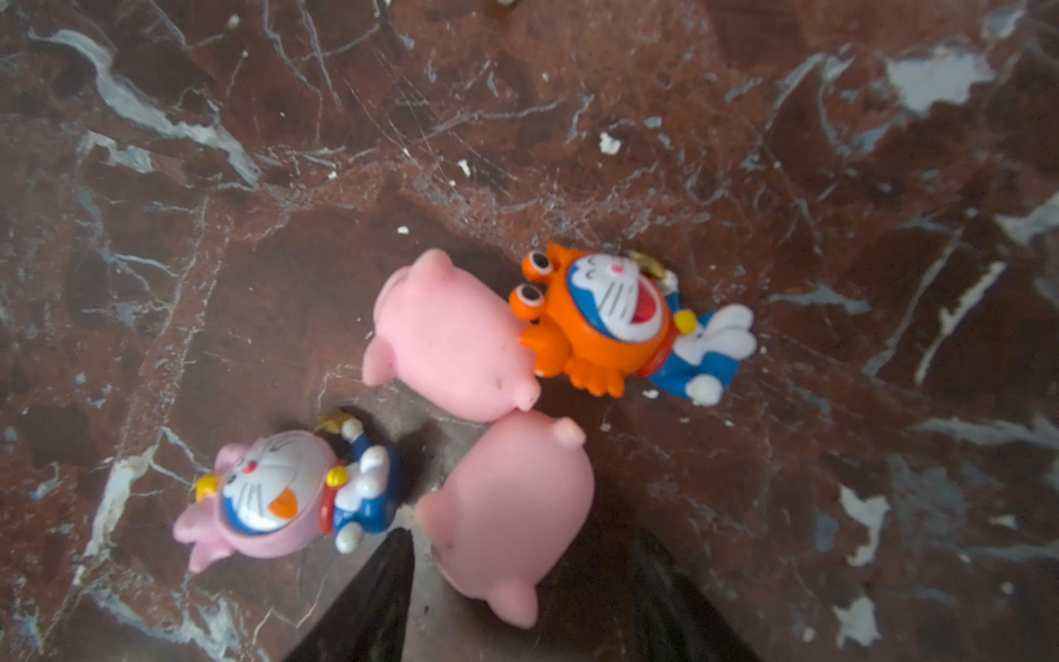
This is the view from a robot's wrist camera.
The pink figurine at x=502, y=520 less wide than 17 mm? Yes or no? -> No
Length of the straight line joining the pink pig at x=447, y=346 and the pink figurine at x=502, y=520, in mm? -> ~38 mm
